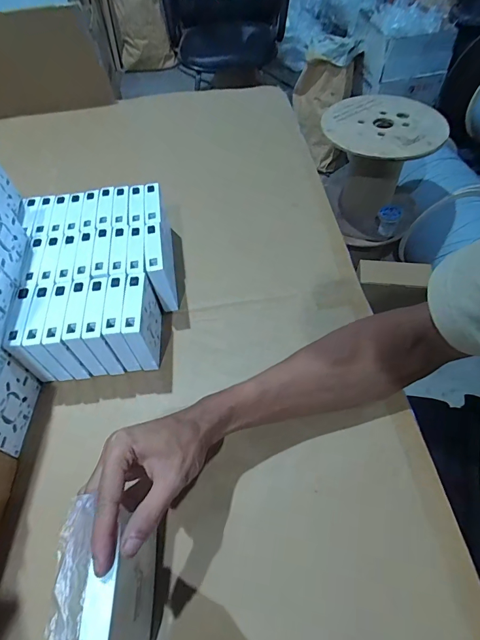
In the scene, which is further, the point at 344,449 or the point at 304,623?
the point at 344,449

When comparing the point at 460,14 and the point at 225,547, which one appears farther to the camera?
the point at 460,14

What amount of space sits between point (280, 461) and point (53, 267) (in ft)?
1.147

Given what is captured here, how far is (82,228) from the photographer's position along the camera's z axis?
48.6 centimetres

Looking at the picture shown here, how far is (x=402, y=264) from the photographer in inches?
43.08

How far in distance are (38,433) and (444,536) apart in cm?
43.8

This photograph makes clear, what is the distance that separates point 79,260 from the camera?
1.486 ft

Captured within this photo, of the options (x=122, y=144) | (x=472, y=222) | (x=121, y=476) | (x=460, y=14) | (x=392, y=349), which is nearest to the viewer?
(x=121, y=476)

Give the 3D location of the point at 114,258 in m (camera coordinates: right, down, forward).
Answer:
(-0.156, -0.076, 0.453)

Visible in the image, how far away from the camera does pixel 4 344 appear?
15.38 inches

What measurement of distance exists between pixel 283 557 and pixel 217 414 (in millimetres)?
141

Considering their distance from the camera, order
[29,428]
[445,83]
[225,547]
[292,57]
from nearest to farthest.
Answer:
[225,547]
[29,428]
[445,83]
[292,57]

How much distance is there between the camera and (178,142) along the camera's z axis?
91.5cm

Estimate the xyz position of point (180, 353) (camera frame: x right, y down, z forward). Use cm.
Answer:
(-7.6, 4.3, 46.4)

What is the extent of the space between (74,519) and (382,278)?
100.9 centimetres

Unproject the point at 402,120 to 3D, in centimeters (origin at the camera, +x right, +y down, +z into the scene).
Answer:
(45.9, -56.4, 103.3)

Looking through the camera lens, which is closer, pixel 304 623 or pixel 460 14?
pixel 304 623

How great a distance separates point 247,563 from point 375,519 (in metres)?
0.127

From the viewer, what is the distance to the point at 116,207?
50.8 cm

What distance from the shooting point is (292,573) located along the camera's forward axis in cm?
32.4

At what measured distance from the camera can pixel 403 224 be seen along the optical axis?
117.9 cm

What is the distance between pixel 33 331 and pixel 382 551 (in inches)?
16.19

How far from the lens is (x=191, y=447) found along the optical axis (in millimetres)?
314
